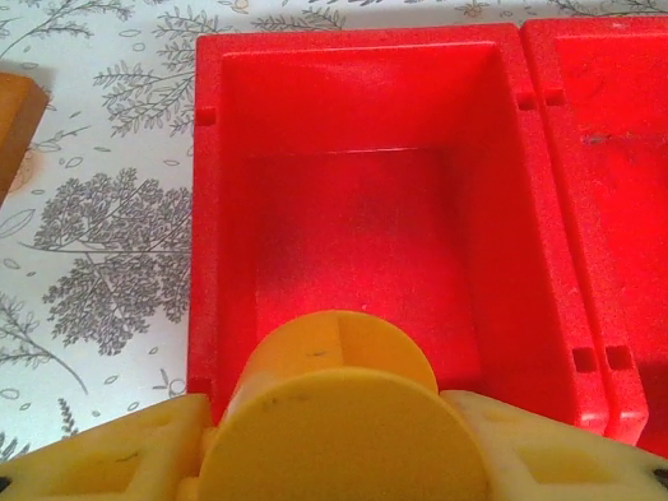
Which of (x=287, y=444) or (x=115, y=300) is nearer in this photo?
(x=287, y=444)

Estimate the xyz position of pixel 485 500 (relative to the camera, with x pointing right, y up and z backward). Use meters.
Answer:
(0.020, -0.033, -0.067)

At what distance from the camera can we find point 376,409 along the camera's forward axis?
6.8 cm

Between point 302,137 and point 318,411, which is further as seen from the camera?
point 302,137

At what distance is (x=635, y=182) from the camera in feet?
0.81

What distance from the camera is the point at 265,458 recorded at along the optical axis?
6.8 cm

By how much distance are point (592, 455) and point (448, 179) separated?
0.608 feet

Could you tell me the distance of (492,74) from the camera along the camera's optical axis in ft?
0.61

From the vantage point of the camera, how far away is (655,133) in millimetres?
252

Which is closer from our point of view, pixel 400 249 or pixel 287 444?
pixel 287 444

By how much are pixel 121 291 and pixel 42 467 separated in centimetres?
17.2

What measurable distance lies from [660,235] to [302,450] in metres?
0.24

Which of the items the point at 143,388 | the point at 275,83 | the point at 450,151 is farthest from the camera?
the point at 450,151

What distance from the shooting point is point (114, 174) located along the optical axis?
0.803 ft

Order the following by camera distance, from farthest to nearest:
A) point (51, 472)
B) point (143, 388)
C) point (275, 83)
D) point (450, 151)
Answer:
point (450, 151)
point (143, 388)
point (275, 83)
point (51, 472)

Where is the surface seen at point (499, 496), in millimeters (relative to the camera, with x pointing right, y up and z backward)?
(21, -31, -63)

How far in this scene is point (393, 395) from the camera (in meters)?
0.07

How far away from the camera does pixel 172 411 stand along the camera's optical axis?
0.08 m

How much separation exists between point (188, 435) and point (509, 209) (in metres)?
0.14

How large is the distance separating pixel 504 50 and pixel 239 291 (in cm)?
13.1

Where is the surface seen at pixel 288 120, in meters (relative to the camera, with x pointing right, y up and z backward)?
(-0.020, 0.057, -0.216)

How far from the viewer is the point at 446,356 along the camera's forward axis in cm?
22.0

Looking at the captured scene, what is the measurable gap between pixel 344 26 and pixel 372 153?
0.09 meters
